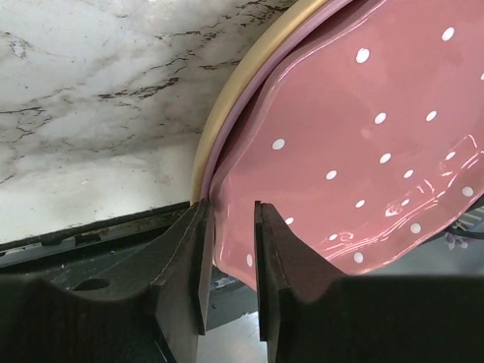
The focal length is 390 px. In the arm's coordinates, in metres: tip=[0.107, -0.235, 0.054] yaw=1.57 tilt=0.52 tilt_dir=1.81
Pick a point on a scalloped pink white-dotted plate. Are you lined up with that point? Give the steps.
Scalloped pink white-dotted plate: at (382, 128)
Going straight down, the gripper lands at: (218, 188)
Gap right in the picture: about 0.086 m
Gap up in the picture: about 0.000 m
Picture right, in the arm's axes = (cos(yaw), sin(yaw)) = (cos(1.57), sin(1.57)) = (0.001, 1.000)
Picture up, in the arm's axes = (-sin(yaw), cos(yaw)) = (-1.000, 0.001)
Move = gap right * picture right + gap up * picture up = 0.086 * (0.001, 1.000) + 0.000 * (-1.000, 0.001) = (0.000, 0.086) m
Goal = tip + move = (0.107, -0.235) + (0.000, 0.086) = (0.107, -0.149) m
Distance to move = sqrt(0.000^2 + 0.086^2) = 0.086 m
Lined up (within 0.02 m)? 0.086 >= 0.02, so no
